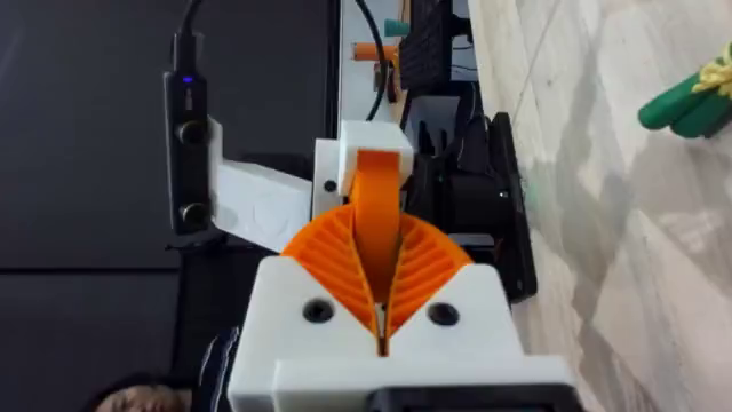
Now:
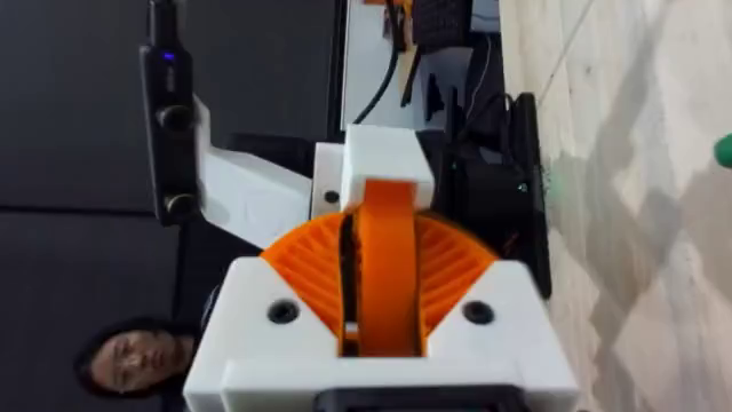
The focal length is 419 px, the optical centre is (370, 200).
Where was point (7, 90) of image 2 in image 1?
[14, 152]
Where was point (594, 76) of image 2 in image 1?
[554, 87]
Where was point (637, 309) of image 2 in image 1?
[608, 281]
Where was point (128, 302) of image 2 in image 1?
[125, 359]
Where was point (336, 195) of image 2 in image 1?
[334, 183]
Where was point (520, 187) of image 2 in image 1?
[502, 194]
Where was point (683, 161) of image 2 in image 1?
[628, 143]
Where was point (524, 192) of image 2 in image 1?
[505, 198]
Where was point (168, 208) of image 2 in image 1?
[183, 216]
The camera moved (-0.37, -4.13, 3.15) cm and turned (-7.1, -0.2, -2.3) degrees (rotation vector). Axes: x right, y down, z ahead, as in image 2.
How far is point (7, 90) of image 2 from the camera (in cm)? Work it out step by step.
Match in image 1: (14, 152)
Lens distortion: small
Corrected for the turn = (14, 152) rotated by (7.1, 0.2, 2.3) degrees = (11, 84)
Disparity in y = 84 - 90 = -6 px, too small to triangulate
Depth: about 213.9 cm
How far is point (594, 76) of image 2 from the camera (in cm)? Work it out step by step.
Match in image 1: (554, 87)
Lens distortion: small
Corrected for the turn = (554, 87) rotated by (7.1, 0.2, 2.3) degrees = (569, 37)
Disparity in y = 37 - 76 = -39 px
Pixels from centre = 37 - 200 = -163 px
Depth = (focal length * move down - pixels from centre * move ahead) / disparity = (419 * (-4.13) - (-163) * 3.15) / (-39) = (-1730.47 - (-513.45)) / (-39) = -1217.02 / (-39) = 31.2 cm
